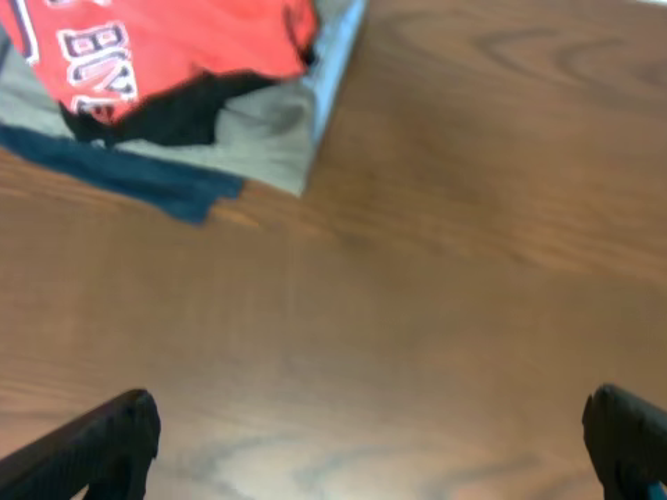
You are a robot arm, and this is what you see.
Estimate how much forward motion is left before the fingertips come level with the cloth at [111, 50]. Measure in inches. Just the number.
11.8
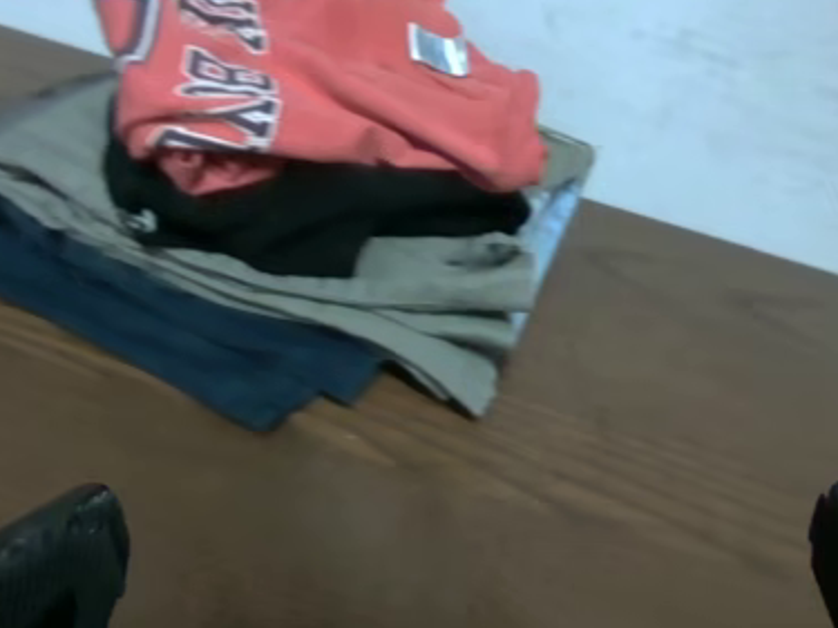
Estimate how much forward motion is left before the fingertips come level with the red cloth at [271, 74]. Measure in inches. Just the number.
11.2
